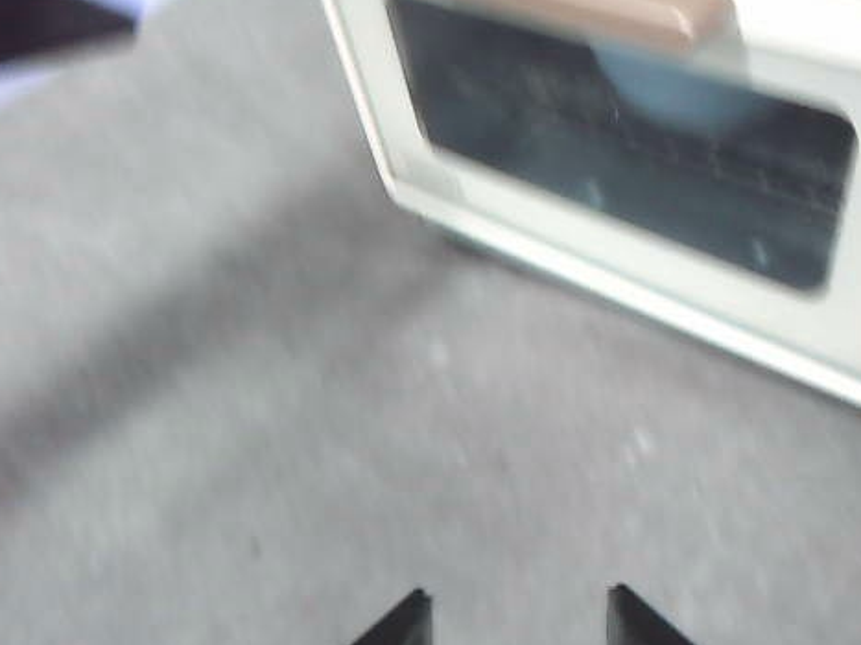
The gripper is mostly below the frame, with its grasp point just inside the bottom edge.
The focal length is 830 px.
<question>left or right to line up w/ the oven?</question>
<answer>right</answer>
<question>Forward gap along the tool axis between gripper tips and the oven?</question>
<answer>23.9 centimeters</answer>
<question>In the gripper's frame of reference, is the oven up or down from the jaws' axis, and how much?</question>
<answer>up 4.7 centimeters</answer>
